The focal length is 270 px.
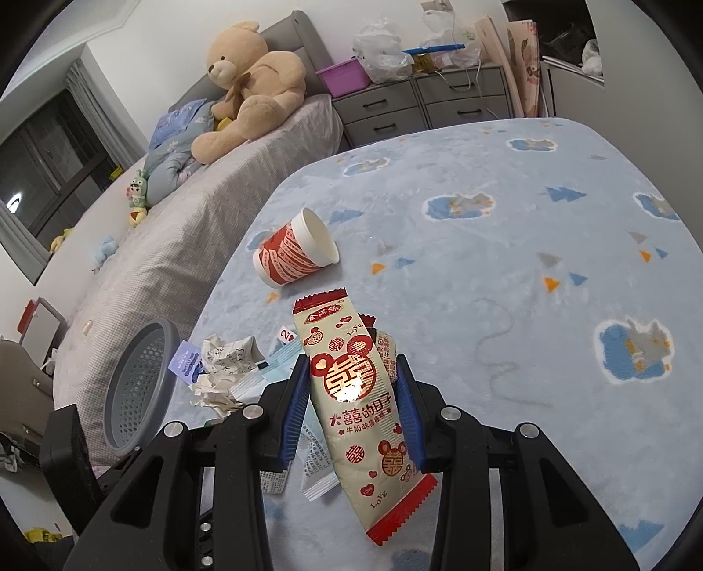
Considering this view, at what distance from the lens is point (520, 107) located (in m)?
0.920

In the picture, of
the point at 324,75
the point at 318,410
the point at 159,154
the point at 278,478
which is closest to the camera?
the point at 318,410

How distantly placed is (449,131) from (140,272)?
29.61 inches

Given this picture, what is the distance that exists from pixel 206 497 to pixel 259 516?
0.233 m

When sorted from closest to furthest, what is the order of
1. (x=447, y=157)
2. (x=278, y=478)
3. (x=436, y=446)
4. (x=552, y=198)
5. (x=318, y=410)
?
(x=436, y=446) < (x=318, y=410) < (x=278, y=478) < (x=552, y=198) < (x=447, y=157)

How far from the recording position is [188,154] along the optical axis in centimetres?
126.8

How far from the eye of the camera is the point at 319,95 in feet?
3.942

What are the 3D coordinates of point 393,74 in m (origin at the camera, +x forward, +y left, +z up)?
(0.989, -0.201, 1.081)

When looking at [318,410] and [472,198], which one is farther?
[472,198]

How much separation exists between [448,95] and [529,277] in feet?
4.350

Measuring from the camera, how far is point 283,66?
3.211 ft

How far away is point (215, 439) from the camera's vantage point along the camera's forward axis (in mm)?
67

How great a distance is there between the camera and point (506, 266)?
0.702 ft

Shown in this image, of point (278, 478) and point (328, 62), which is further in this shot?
point (328, 62)

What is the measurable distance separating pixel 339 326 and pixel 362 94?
1.464 m

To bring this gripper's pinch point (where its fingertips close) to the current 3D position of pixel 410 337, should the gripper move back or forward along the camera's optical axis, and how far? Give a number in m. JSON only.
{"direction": "forward", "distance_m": 0.085}

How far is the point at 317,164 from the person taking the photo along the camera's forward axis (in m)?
0.560

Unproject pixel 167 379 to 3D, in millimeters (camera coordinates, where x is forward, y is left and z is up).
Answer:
(290, 250, -115)

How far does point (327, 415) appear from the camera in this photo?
0.100 meters

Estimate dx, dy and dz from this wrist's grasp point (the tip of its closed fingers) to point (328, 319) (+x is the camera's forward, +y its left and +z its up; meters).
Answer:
(0.004, 0.013, 0.024)

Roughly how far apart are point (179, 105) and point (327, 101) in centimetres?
135.2

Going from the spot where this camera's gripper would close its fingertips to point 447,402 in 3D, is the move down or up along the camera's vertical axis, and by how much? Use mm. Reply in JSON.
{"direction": "down", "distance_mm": 39}

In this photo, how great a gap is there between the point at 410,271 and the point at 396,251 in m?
0.036

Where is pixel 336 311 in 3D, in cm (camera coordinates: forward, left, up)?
(13.6, 0.8, -0.9)

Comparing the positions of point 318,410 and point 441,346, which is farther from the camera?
point 441,346

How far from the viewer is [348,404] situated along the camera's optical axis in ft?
0.333

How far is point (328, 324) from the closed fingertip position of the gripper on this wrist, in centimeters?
2.5
